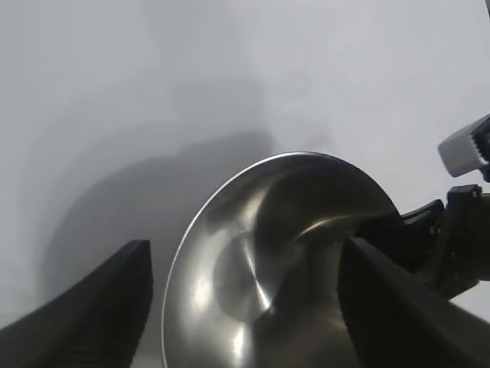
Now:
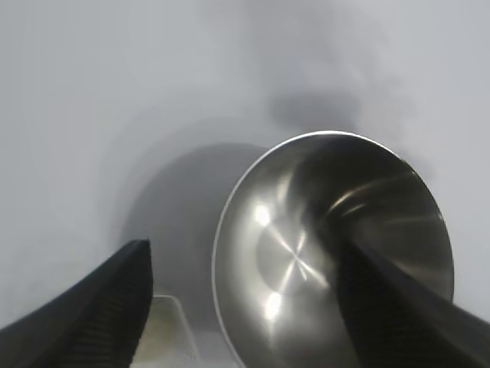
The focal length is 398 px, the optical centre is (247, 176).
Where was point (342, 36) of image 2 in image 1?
[319, 59]
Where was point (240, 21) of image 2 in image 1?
[216, 33]
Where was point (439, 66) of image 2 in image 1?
[412, 99]
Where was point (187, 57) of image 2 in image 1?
[156, 65]
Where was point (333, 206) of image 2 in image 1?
[299, 235]
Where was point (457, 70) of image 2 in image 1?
[428, 104]
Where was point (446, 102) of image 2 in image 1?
[416, 135]
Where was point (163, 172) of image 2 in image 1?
[119, 186]
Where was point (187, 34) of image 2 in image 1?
[159, 41]
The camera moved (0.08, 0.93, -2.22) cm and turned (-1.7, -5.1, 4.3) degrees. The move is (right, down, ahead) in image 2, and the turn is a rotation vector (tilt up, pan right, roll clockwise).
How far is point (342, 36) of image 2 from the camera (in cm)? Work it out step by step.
In image 1: (319, 59)
Lens distortion: small
Without the rotation = (319, 59) rotated by (1.7, 5.1, -4.3) degrees = (347, 37)
Disparity in x = 347 - 342 = 5 px, too small to triangulate
Estimated depth ≈ 45.8 cm
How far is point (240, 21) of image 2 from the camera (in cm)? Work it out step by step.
In image 1: (216, 33)
Lens distortion: small
Without the rotation = (216, 33) rotated by (1.7, 5.1, -4.3) degrees = (240, 22)
Disparity in y = 22 - 21 = 1 px, too small to triangulate
Estimated depth ≈ 42.0 cm
